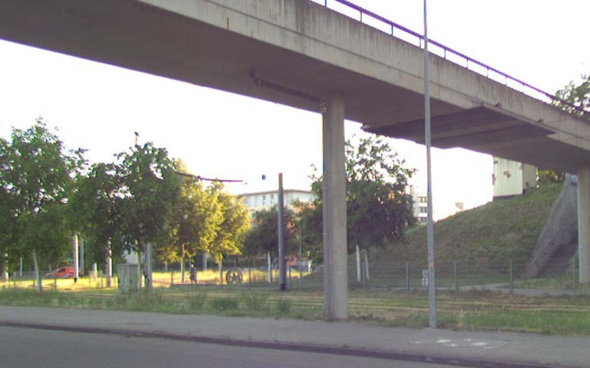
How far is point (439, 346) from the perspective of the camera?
11.3 meters

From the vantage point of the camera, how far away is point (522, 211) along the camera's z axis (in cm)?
4225

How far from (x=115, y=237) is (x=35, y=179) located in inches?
251

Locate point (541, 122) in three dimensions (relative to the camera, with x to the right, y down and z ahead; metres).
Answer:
(8.62, -2.07, 22.32)

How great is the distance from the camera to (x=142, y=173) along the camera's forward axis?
2512 cm

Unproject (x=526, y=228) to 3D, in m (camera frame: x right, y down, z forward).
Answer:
(14.79, 2.68, 40.24)

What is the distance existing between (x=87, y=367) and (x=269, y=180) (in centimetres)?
2469

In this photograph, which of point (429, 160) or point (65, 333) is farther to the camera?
point (65, 333)

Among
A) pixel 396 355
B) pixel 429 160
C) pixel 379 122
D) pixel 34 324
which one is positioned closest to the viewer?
pixel 396 355

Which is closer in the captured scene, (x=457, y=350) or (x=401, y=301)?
(x=457, y=350)

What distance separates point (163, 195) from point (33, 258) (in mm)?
8976

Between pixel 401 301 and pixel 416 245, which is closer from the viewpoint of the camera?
pixel 401 301

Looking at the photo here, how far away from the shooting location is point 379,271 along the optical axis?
141 feet

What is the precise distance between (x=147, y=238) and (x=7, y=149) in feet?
28.5

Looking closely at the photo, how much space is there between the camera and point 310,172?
3758cm

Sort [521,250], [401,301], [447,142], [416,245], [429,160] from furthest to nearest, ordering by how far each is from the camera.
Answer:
[416,245]
[521,250]
[401,301]
[447,142]
[429,160]

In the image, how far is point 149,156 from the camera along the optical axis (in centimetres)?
2397

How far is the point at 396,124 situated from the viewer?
21456mm

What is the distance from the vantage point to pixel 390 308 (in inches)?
899

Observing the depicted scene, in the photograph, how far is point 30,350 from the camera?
41.5ft

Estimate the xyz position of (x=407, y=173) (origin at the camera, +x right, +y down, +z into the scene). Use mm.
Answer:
(6023, -537, 34243)

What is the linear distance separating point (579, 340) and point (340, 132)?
334 inches

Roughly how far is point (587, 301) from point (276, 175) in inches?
627
